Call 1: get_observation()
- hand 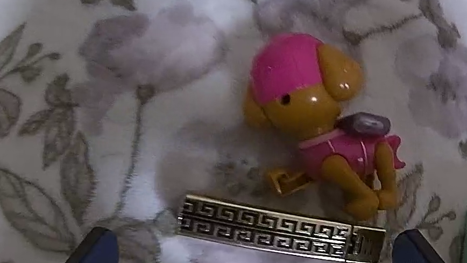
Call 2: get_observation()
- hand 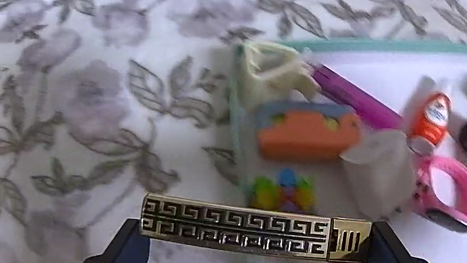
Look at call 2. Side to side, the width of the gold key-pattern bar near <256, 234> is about 14 mm.
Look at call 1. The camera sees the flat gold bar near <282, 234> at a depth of 115 mm.
